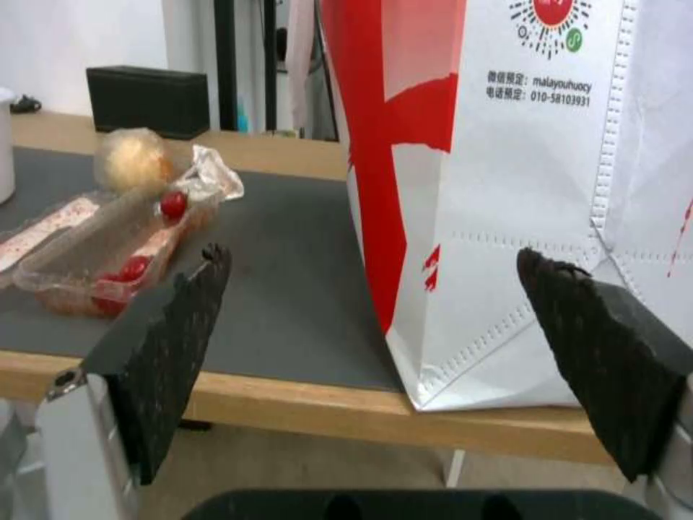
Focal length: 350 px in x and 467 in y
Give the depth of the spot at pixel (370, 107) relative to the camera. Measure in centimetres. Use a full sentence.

Measured from the camera, the spot at pixel (370, 107) is 22.4 cm away.

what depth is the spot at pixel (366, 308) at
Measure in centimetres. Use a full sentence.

The spot at pixel (366, 308) sits 34.6 cm from the camera.

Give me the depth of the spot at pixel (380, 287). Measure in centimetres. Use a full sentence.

The spot at pixel (380, 287) has a depth from the camera of 25.5 cm.

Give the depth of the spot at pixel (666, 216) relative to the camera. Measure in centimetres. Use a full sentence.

The depth of the spot at pixel (666, 216) is 21.0 cm.

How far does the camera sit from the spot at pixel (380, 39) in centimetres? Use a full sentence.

The spot at pixel (380, 39) sits 20.7 cm from the camera.

